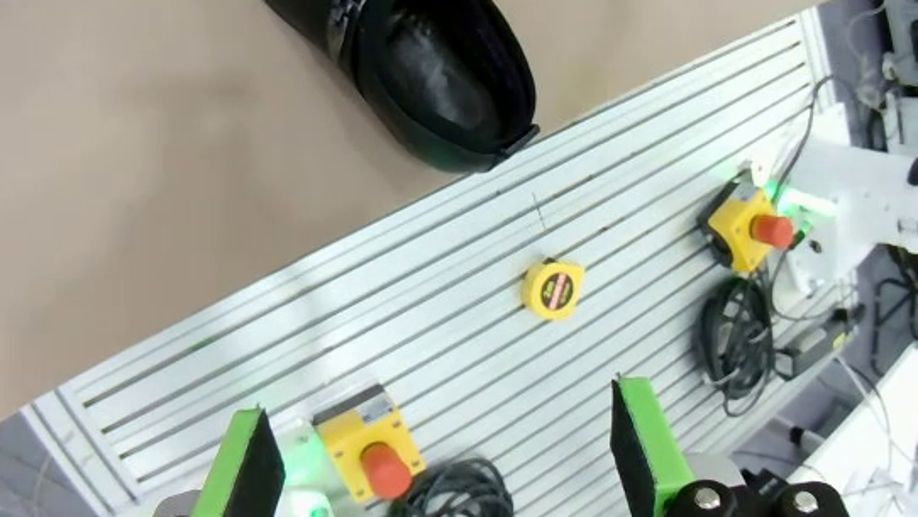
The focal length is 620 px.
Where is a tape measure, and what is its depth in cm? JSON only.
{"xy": [553, 289], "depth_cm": 60.6}
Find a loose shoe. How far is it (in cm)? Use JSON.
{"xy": [385, 7], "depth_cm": 28.5}
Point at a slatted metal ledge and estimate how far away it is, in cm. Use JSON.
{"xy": [451, 311], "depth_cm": 59.4}
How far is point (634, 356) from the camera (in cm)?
69.8
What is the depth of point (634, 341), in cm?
69.3
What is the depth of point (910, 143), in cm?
211.1
